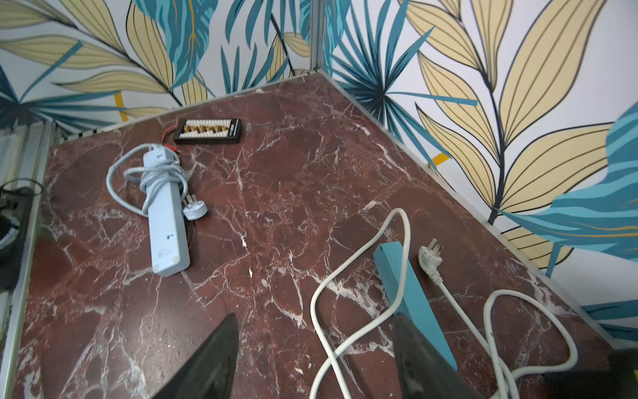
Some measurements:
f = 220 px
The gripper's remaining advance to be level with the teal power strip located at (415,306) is one hundred thirty-nine millimetres.
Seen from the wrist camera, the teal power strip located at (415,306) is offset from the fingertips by one hundred thirty-one millimetres to the right.
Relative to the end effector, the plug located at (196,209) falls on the left.
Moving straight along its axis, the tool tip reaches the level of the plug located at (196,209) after two hundred seventy-one millimetres.
